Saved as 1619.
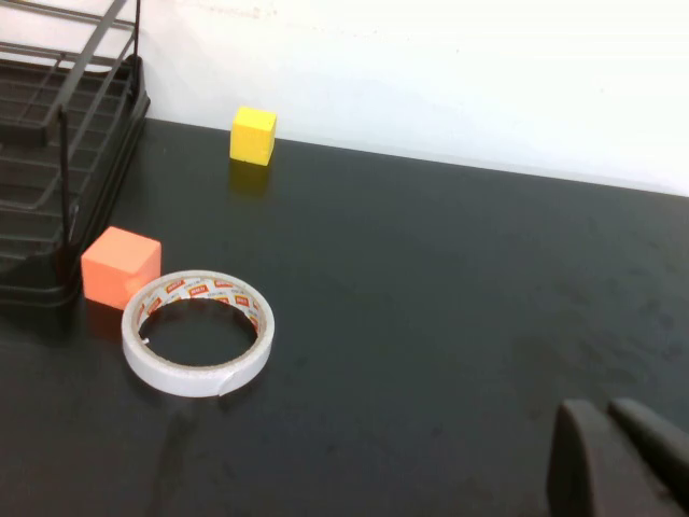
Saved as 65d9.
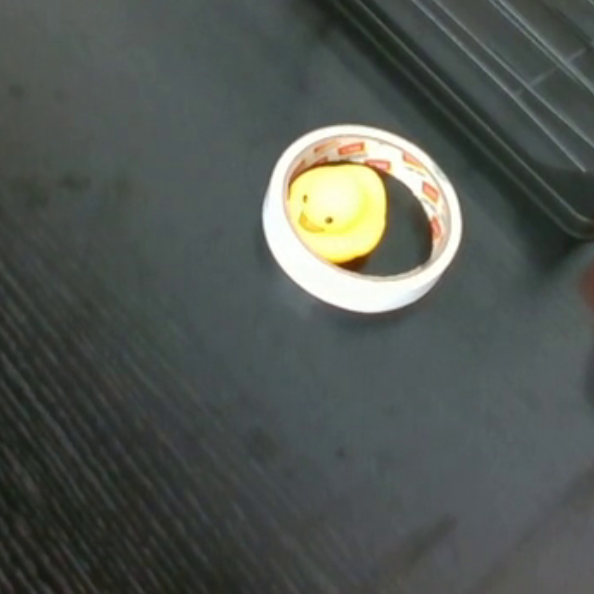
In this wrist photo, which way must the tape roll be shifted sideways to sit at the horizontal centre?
left

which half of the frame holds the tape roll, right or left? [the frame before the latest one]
left

